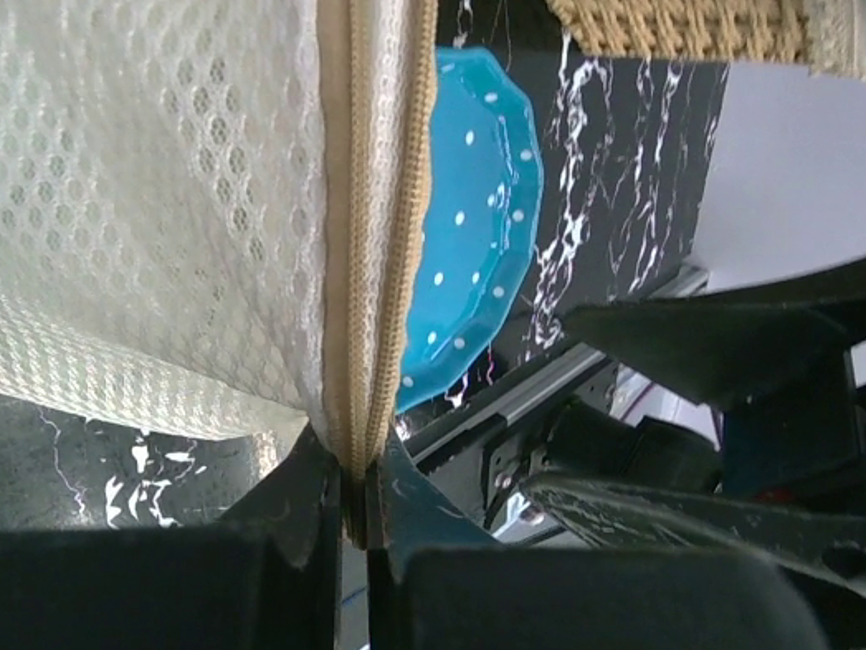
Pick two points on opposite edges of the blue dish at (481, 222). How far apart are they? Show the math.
Physical size ≈ 18.1 cm
Edge pixels: (460, 376), (496, 62)
Apparent size = √((496 - 460)² + (376 - 62)²) = 316 px
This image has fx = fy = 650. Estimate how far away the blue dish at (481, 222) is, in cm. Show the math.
Depth = focal length · physical size / apparent size = 650 · 18.1 / 316 = 37.2 cm
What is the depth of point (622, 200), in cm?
53.1
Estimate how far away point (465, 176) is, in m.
0.36
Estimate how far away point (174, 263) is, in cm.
14.0
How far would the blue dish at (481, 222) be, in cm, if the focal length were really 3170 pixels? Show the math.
Depth = focal length · physical size / apparent size = 3170 · 18.1 / 316 = 181.6 cm
